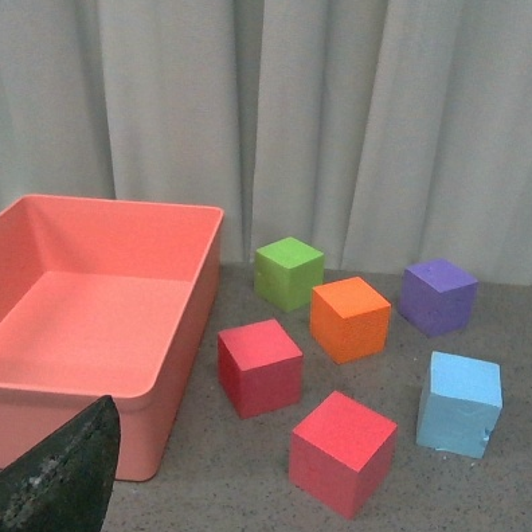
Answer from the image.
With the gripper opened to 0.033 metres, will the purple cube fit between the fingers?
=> no
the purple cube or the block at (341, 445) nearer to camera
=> Checking the purple cube against the block at (341, 445), the one with less depth is the block.
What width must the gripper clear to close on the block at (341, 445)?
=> To grasp the block at (341, 445), the gripper must open about 0.081 metres.
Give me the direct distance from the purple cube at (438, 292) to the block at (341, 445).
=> A string stretched from the purple cube at (438, 292) to the block at (341, 445) would measure 0.256 metres.
